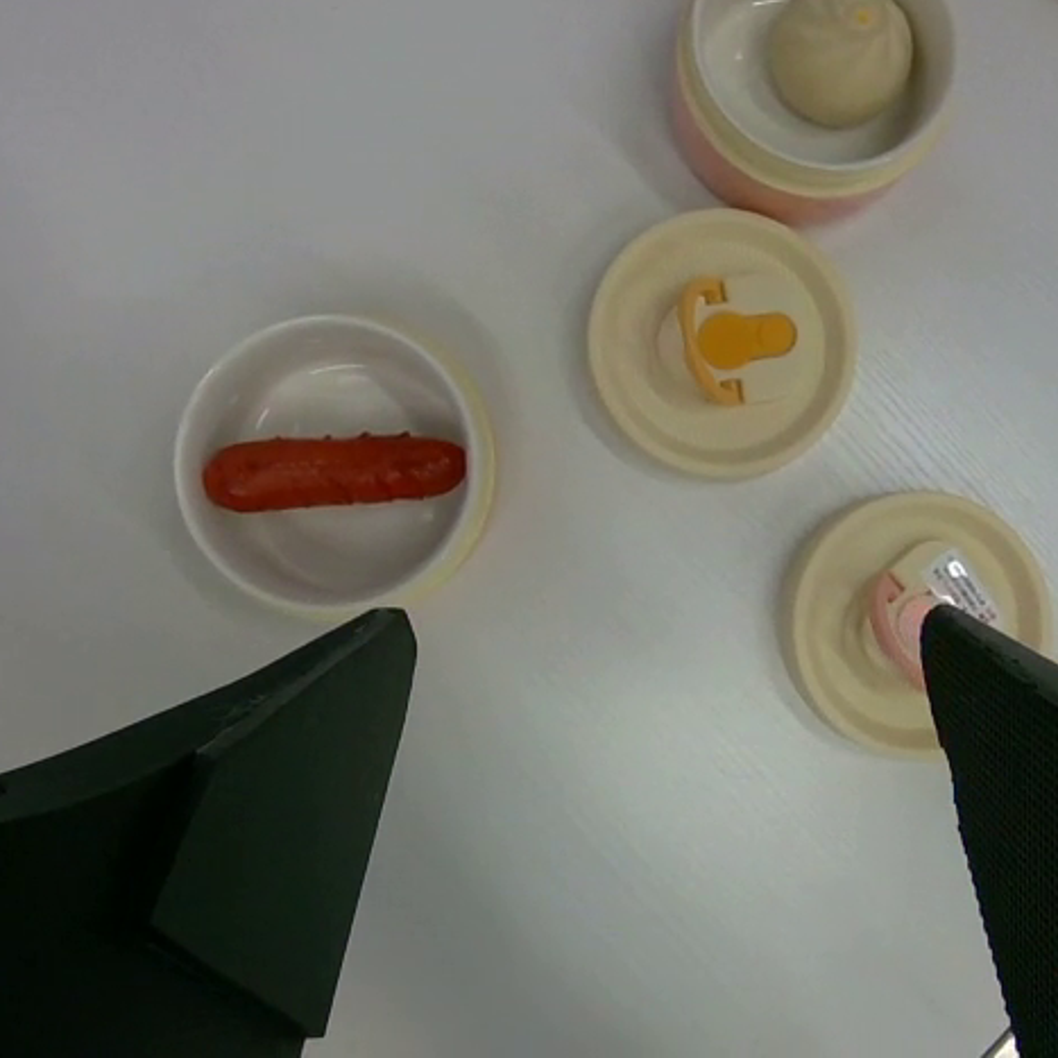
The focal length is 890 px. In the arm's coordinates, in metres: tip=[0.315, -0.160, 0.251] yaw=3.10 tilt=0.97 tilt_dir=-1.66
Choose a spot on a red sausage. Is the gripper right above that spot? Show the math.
Red sausage: pixel (270, 474)
Where the gripper would land: (622, 612)
Offset right in the picture ≈ -0.130 m
Offset up in the picture ≈ 0.051 m
Picture right, in the arm's axes = (cos(yaw), sin(yaw)) = (cos(3.10), sin(3.10)) = (-0.999, 0.042)
Picture up, in the arm's axes = (-sin(yaw), cos(yaw)) = (-0.042, -0.999)
Move = offset right × picture right + offset up × picture up = -0.130 × (-0.999, 0.042) + 0.051 × (-0.042, -0.999) = (0.128, -0.056) m
Goal = tip + move = (0.315, -0.160) + (0.128, -0.056) = (0.443, -0.216) m
Distance to move = √(0.128² + (-0.056)²) = 0.140 m
Lined up (within 0.02 m)? 0.140 ≥ 0.02, so no
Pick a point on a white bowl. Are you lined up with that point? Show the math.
White bowl: pixel (336, 377)
Where the gripper would land: (622, 612)
Offset right in the picture ≈ -0.118 m
Offset up in the picture ≈ 0.096 m
Picture right, in the arm's axes = (cos(yaw), sin(yaw)) = (cos(3.10), sin(3.10)) = (-0.999, 0.042)
Picture up, in the arm's axes = (-sin(yaw), cos(yaw)) = (-0.042, -0.999)
Move = offset right × picture right + offset up × picture up = -0.118 × (-0.999, 0.042) + 0.096 × (-0.042, -0.999) = (0.114, -0.101) m
Goal = tip + move = (0.315, -0.160) + (0.114, -0.101) = (0.429, -0.261) m
Distance to move = √(0.114² + (-0.101)²) = 0.152 m
Lined up (within 0.02 m)? 0.152 ≥ 0.02, so no
